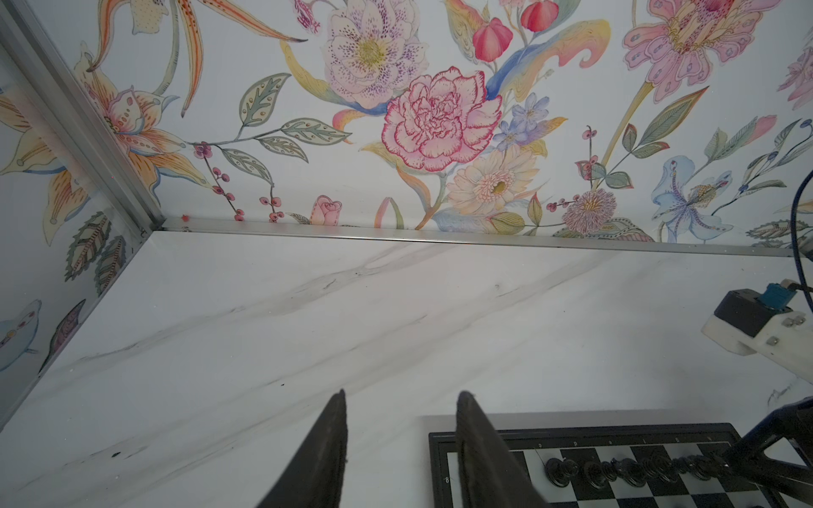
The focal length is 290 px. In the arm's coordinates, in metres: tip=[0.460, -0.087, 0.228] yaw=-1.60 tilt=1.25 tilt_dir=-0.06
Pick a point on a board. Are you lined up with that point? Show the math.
Board: at (580, 443)
Where the gripper would land, going straight down: (377, 497)
Gap right in the image ≈ 0.190 m
Gap up in the image ≈ 0.036 m
Image right, in the arm's axes = (cos(yaw), sin(yaw)) = (cos(-1.60), sin(-1.60)) = (-0.029, -1.000)
Image up, in the arm's axes = (-sin(yaw), cos(yaw)) = (1.000, -0.029)
Move = gap right × image right + gap up × image up = 0.190 × (-0.029, -1.000) + 0.036 × (1.000, -0.029) = (0.030, -0.191) m
Goal = tip + move = (0.460, -0.087) + (0.030, -0.191) = (0.490, -0.278) m
Length of the move = √(0.030² + (-0.191)²) = 0.193 m
Lined up (within 0.02 m)? 0.193 ≥ 0.02, so no
